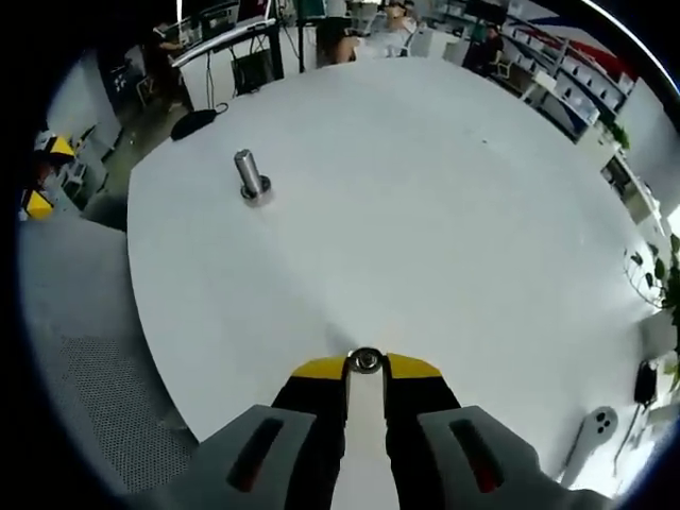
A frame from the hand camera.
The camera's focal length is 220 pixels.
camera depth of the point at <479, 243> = 0.222 meters
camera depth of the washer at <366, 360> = 0.113 meters
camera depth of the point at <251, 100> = 0.361 meters
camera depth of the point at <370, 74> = 0.433 meters
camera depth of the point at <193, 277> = 0.190 meters
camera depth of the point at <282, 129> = 0.300 meters
